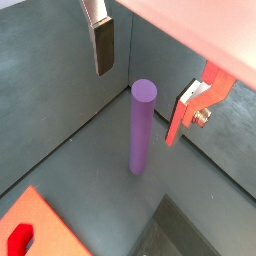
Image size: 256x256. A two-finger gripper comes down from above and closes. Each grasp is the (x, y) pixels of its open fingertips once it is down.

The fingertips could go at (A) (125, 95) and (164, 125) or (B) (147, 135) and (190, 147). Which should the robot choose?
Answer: A

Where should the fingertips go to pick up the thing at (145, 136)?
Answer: [[123, 108], [161, 115]]

